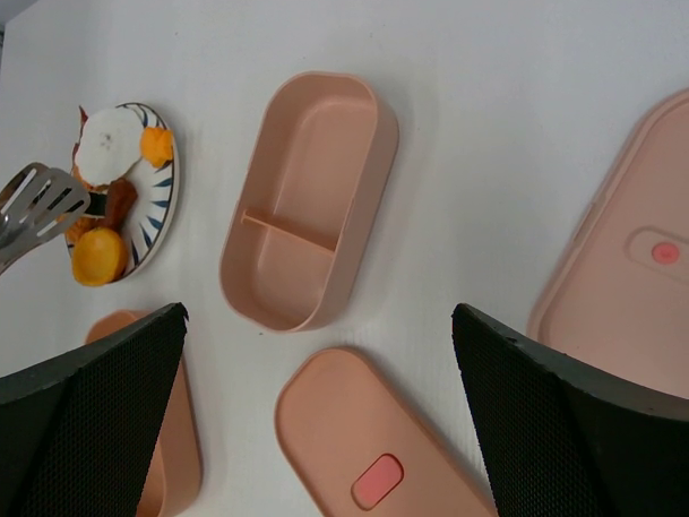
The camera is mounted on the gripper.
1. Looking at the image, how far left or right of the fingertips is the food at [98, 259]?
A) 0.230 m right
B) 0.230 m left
B)
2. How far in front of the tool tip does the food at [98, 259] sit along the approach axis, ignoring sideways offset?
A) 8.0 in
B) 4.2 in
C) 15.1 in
A)
